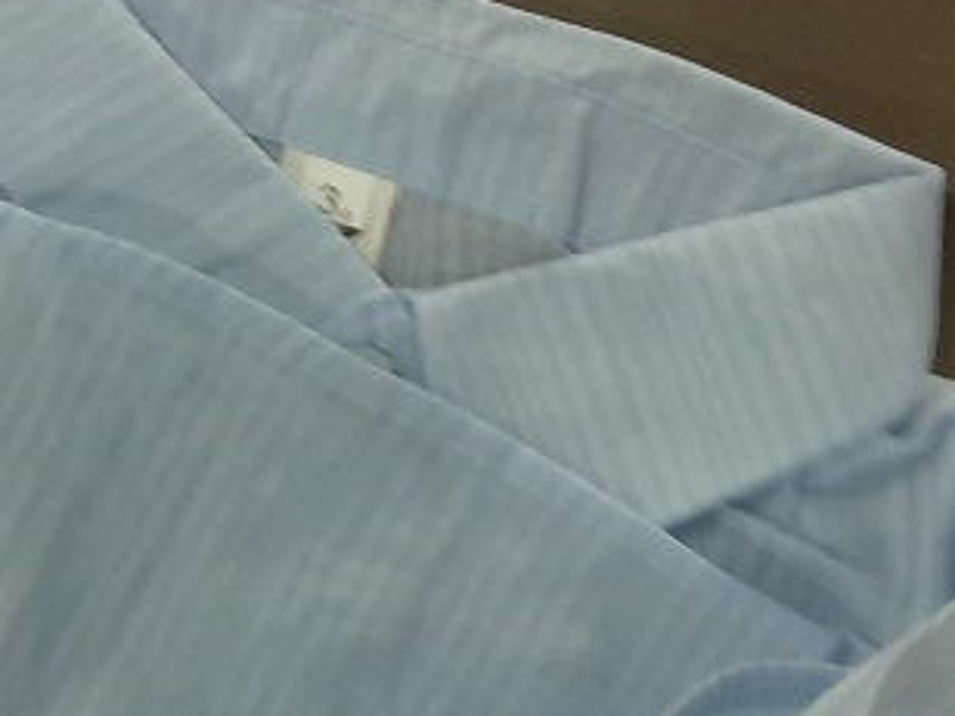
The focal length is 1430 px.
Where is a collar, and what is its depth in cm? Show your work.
Pixel: (733, 320)
Edges: (355, 338), (500, 6)
Apparent size = sqrt((500 - 355)^2 + (338 - 6)^2) = 362 px
Physical size ≈ 7.4 cm
Depth = focal length * physical size / apparent size = 1430 * 7.4 / 362 = 29.2 cm
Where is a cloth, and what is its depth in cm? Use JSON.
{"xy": [69, 550], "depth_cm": 30.2}
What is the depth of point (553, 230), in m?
0.29
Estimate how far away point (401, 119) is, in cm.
29.3
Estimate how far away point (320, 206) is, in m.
0.29
